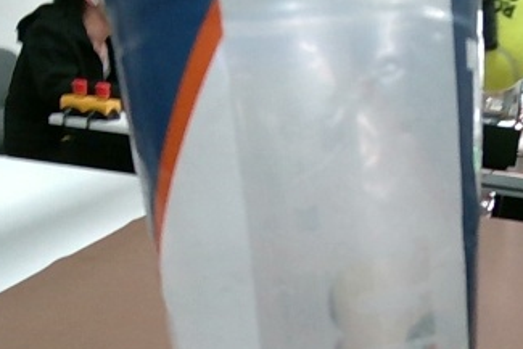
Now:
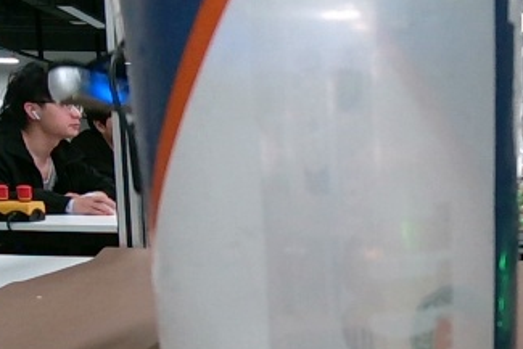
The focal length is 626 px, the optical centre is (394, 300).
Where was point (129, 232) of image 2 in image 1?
hidden
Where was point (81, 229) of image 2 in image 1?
hidden
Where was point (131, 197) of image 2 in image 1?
hidden
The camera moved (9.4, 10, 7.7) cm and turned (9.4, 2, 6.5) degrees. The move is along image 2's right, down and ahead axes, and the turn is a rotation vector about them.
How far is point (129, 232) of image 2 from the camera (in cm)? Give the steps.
In image 1: hidden, so can't triangulate
Estimated depth ≈ 111.3 cm
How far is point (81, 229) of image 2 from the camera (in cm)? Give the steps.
In image 1: hidden, so can't triangulate
Estimated depth ≈ 173.2 cm
